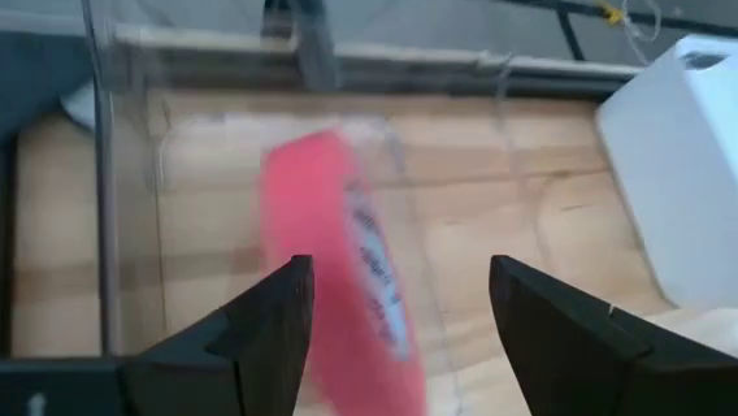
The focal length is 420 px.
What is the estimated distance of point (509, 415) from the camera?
24.9 cm

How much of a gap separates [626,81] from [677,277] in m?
0.172

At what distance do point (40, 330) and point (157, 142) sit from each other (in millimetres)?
103

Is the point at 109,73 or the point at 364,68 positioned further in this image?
the point at 364,68

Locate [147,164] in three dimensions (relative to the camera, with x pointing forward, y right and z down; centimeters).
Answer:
(21.5, -11.4, -2.2)

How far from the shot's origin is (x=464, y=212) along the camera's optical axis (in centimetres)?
28.4

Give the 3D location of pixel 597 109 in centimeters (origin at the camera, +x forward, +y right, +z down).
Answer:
(36.7, 20.0, -8.6)

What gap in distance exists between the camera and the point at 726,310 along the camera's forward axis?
13.60 inches

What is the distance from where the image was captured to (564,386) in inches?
2.93

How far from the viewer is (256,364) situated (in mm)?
65

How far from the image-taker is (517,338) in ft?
0.297

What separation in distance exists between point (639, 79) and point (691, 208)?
104 mm

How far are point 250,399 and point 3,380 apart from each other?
0.112 ft

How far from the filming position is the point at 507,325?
0.312ft

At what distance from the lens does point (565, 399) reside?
74 mm

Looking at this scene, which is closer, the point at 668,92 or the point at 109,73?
the point at 109,73

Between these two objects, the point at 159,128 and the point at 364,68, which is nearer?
the point at 159,128
